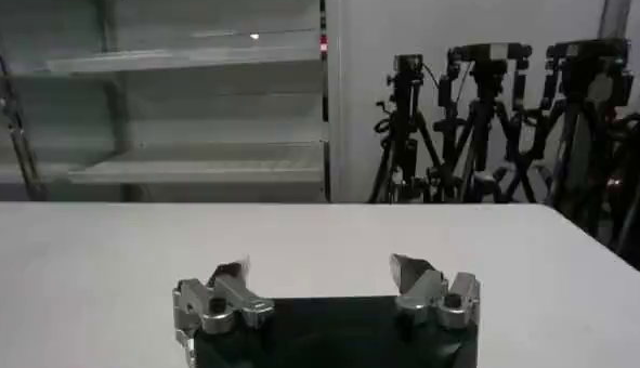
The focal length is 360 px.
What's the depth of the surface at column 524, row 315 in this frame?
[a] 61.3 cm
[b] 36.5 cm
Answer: [b]
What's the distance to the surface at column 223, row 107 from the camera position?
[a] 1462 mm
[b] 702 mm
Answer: [a]
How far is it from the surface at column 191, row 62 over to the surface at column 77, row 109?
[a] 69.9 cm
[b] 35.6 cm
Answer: [a]
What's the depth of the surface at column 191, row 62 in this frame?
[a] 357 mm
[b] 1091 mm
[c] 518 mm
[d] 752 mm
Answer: [b]
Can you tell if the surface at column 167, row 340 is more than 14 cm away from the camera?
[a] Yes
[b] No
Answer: [a]
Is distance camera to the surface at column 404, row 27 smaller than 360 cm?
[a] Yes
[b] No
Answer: [a]
